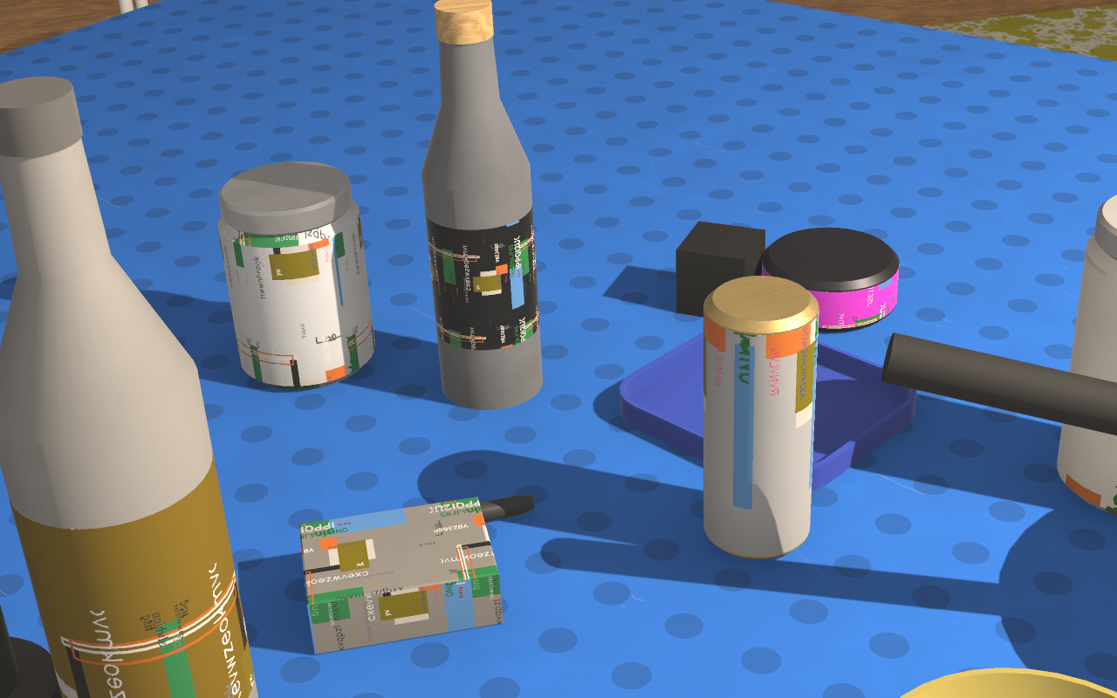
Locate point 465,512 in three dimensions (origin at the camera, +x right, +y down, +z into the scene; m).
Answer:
(-0.045, 0.080, 0.763)

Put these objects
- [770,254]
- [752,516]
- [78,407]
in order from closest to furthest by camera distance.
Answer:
[78,407] < [752,516] < [770,254]

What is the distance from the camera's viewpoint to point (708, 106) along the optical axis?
4.278ft

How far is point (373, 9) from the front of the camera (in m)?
1.58

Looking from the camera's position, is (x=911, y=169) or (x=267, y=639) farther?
(x=911, y=169)

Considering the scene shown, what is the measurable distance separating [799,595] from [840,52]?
30.58 inches

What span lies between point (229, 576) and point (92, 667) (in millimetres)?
61

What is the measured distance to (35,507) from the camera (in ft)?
1.84

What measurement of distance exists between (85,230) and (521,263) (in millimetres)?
362

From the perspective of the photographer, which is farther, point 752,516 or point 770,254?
point 770,254

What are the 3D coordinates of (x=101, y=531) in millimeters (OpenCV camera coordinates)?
(-164, 66, 561)

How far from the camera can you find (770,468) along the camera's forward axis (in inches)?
29.05

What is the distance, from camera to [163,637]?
590 millimetres

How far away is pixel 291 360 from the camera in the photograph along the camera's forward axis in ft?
3.00

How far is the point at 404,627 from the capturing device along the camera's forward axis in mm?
725

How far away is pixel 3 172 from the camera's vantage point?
1.708 ft

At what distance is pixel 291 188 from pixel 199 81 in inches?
22.17

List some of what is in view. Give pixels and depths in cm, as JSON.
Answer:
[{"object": "jar", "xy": [296, 274], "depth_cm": 88.8}, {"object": "box", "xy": [399, 575], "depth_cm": 72.3}]
